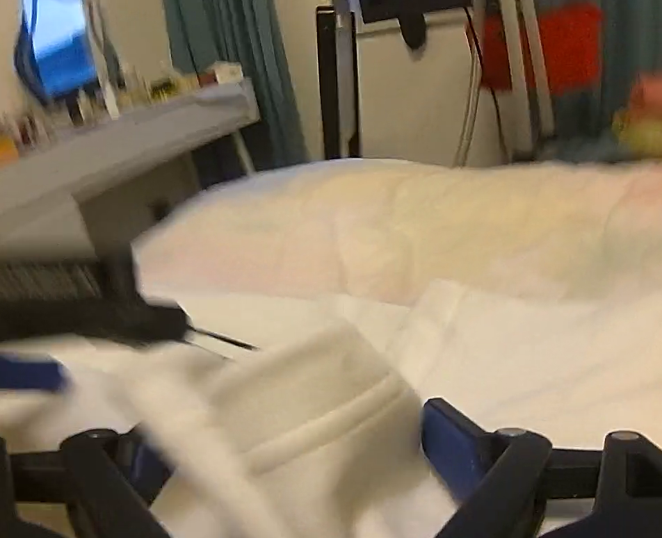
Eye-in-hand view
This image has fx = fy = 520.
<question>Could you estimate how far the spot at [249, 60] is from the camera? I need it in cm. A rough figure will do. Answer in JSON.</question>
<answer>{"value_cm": 193}</answer>
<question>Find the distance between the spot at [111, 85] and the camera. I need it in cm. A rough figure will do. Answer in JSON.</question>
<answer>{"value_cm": 165}</answer>
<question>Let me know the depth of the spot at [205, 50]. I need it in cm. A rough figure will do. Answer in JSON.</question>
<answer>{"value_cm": 197}</answer>
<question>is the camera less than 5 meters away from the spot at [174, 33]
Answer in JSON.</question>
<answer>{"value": true}</answer>
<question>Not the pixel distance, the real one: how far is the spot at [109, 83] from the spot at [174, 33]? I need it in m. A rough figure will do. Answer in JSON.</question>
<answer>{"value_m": 0.50}</answer>
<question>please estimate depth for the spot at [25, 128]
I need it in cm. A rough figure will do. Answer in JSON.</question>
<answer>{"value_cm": 132}</answer>
